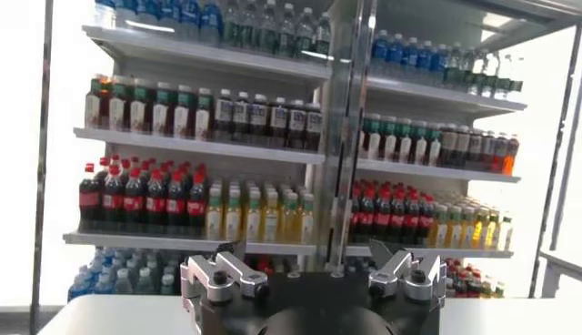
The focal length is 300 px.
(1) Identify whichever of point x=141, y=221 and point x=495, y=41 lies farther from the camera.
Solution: Point x=495, y=41.
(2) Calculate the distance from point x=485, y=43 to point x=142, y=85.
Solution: About 71.3 inches.
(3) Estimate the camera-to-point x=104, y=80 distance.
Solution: About 40.5 inches.
